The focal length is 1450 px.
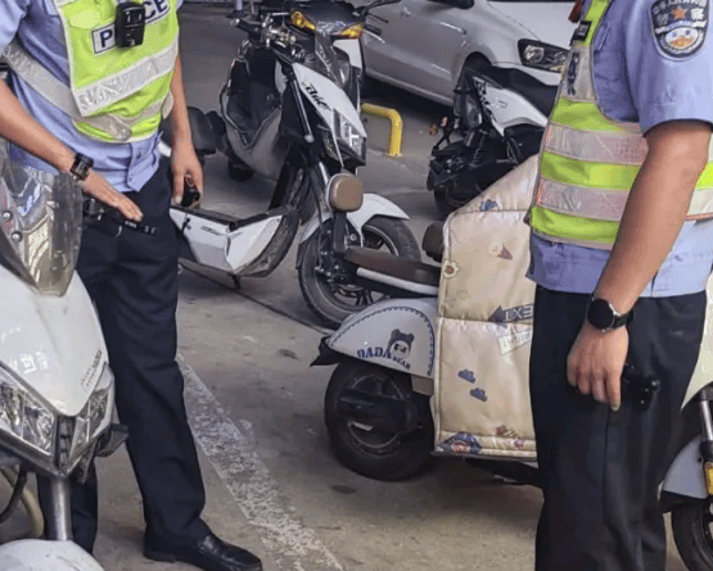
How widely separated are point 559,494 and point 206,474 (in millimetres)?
2068

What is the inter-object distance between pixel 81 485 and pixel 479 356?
1147 mm

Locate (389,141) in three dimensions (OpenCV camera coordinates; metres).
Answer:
(0.23, -0.98, 9.95)

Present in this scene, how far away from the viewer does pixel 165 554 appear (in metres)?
3.99

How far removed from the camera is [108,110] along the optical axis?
3467 millimetres

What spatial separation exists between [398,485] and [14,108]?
189 centimetres

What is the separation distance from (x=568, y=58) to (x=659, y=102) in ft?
1.06

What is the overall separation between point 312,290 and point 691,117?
3748mm

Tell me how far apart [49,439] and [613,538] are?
108 centimetres

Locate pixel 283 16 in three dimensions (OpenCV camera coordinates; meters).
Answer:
(-0.35, -1.28, 6.94)

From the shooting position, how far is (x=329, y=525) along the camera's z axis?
14.1 ft

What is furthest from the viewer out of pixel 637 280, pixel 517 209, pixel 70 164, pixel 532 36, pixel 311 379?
pixel 532 36

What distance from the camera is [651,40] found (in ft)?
8.15

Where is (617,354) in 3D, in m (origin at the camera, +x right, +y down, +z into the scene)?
(0.46, 0.12, 2.57)

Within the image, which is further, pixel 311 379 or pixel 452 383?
pixel 311 379

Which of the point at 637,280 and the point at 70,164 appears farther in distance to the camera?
the point at 70,164

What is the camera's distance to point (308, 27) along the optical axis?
6.85 metres

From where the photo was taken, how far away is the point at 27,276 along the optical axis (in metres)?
2.76

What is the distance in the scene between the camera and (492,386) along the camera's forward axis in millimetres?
4006

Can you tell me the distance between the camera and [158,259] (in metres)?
3.67

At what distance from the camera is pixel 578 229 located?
106 inches

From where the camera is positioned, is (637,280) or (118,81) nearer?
(637,280)

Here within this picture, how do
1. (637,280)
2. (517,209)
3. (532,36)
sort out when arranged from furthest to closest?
(532,36) > (517,209) > (637,280)
